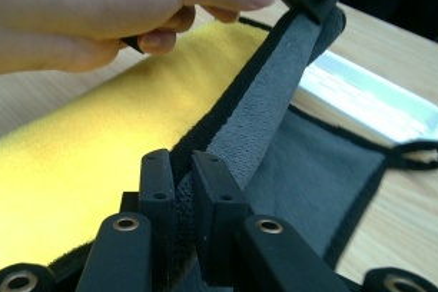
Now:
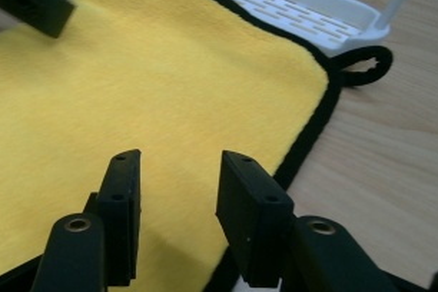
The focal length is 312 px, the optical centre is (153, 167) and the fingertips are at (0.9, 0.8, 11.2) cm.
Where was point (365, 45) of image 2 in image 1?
[433, 143]
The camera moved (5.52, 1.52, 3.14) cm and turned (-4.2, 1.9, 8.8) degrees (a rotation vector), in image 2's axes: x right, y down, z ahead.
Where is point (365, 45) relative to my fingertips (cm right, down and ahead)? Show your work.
In image 1: (433, 143)
Lens distortion: small
Without the rotation = (433, 143) rotated by (4.2, -1.9, -8.8) degrees = (410, 80)
Parallax in x = 410 − 365 = 45 px
Pixels from centre = 410 − 153 = 257 px
Depth = (focal length × move right − pixels from centre × move ahead) / parallax = (312 × 5.52 − 257 × 3.14) / 45 = (1722.24 − 806.98) / 45 = 915.26 / 45 = 20.3 cm
Right of the camera ≈ 14.0 cm
Down from the camera ≈ -8.0 cm
From the fingertips = (right, down, depth) − fingertips = (14.0, -8.0, 20.3) − (0.9, 0.8, 11.2) = (13.1, -8.8, 9.1) cm
Would the fingertips close on that exact spot? no
